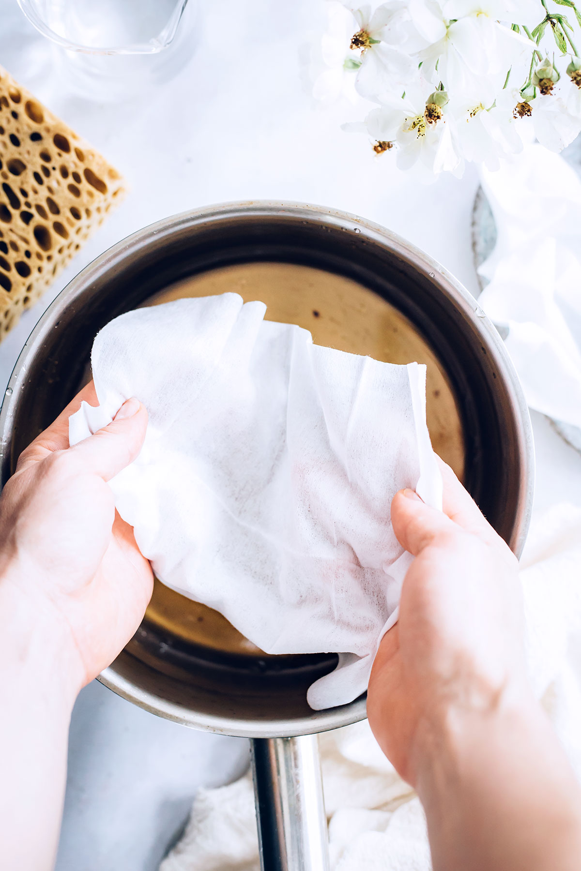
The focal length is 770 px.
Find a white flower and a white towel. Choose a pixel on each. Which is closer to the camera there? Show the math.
White flower: at (416, 131), depth ≈ 29.9 cm
White towel: at (268, 474), depth ≈ 39.1 cm
Depths: 29.9 < 39.1
Answer: white flower
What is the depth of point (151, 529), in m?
0.368
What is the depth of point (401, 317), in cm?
41.5
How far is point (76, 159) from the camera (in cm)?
43.5
